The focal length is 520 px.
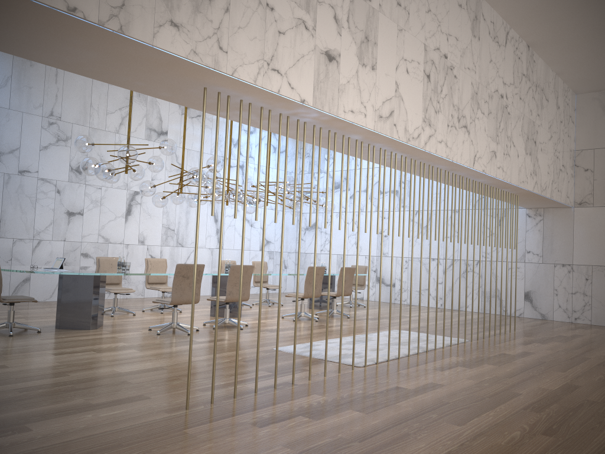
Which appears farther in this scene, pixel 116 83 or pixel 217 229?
pixel 217 229

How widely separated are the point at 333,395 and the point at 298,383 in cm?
45

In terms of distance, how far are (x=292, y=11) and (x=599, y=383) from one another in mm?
4795

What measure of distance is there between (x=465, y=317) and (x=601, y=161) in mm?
5872

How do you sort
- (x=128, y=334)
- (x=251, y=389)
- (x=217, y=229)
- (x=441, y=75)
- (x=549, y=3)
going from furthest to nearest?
(x=217, y=229) → (x=549, y=3) → (x=128, y=334) → (x=441, y=75) → (x=251, y=389)

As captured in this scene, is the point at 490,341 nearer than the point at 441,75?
No

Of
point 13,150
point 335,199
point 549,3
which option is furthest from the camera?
point 335,199

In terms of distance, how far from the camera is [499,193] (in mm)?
9678

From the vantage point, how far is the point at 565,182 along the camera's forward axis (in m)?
10.9

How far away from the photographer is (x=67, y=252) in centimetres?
1103

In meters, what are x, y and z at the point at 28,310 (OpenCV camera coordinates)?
(-4.80, 1.46, 9.16)

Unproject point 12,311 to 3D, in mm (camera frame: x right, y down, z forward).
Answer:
(-3830, 1118, 6911)

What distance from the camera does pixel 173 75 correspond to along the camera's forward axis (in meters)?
3.96

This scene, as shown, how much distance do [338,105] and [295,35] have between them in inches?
30.7

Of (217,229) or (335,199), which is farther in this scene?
(335,199)

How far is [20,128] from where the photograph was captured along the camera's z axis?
33.9ft

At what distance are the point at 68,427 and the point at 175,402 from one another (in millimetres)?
856

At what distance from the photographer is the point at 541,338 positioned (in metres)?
8.65

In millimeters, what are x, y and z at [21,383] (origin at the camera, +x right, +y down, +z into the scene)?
(-2370, 1324, 4421)

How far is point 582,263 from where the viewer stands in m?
11.3

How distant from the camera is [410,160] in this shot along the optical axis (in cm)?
691

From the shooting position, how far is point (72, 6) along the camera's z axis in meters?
2.98

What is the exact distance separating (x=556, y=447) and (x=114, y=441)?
286cm
